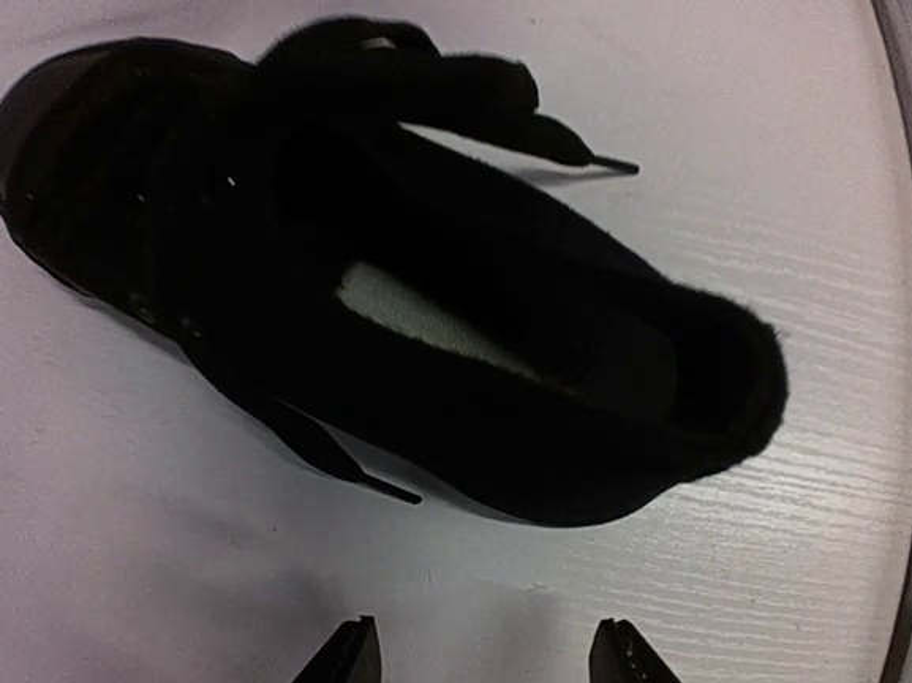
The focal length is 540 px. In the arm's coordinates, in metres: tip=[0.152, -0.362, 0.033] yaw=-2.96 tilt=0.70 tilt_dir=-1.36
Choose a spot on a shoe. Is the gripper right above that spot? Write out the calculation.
Shoe: pixel (422, 293)
Spot straight below the gripper: (497, 610)
Offset right in the picture ≈ -0.016 m
Offset up in the picture ≈ 0.074 m
Picture right, in the arm's axes = (cos(yaw), sin(yaw)) = (cos(-2.96), sin(-2.96)) = (-0.984, -0.181)
Picture up, in the arm's axes = (-sin(yaw), cos(yaw)) = (0.181, -0.984)
Move = offset right × picture right + offset up × picture up = -0.016 × (-0.984, -0.181) + 0.074 × (0.181, -0.984) = (0.029, -0.070) m
Target = tip + move = (0.152, -0.362) + (0.029, -0.070) = (0.181, -0.432) m
Distance to move = √(0.029² + (-0.070)²) = 0.076 m
Lined up (within 0.02 m)? 0.076 ≥ 0.02, so no
